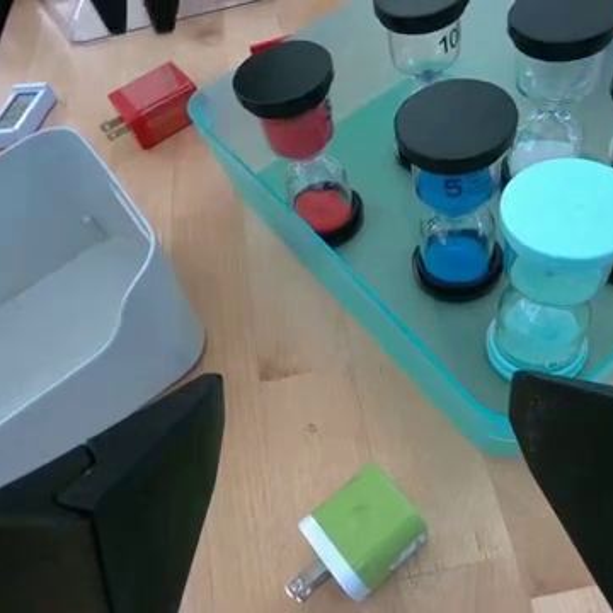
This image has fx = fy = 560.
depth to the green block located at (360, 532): 8 inches
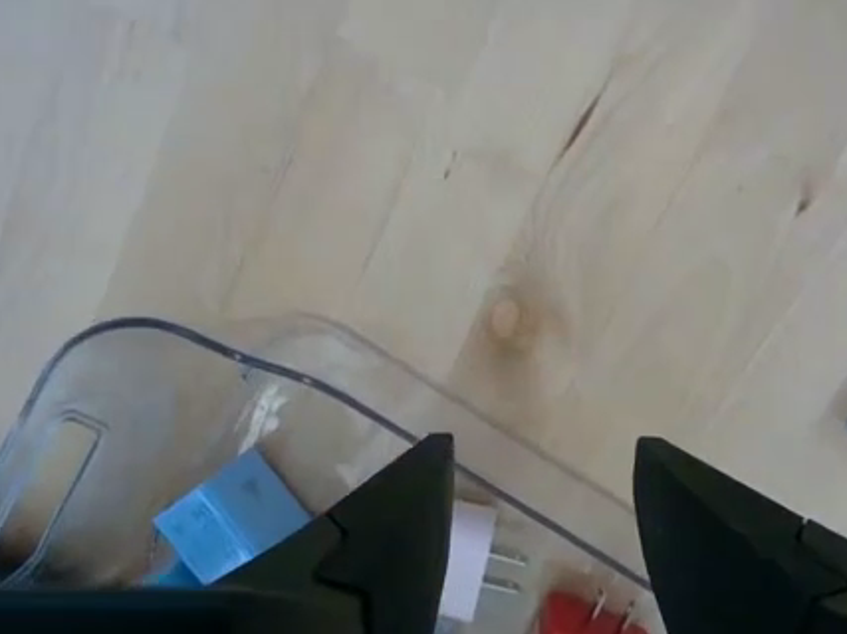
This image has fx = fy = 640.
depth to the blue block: 9 inches
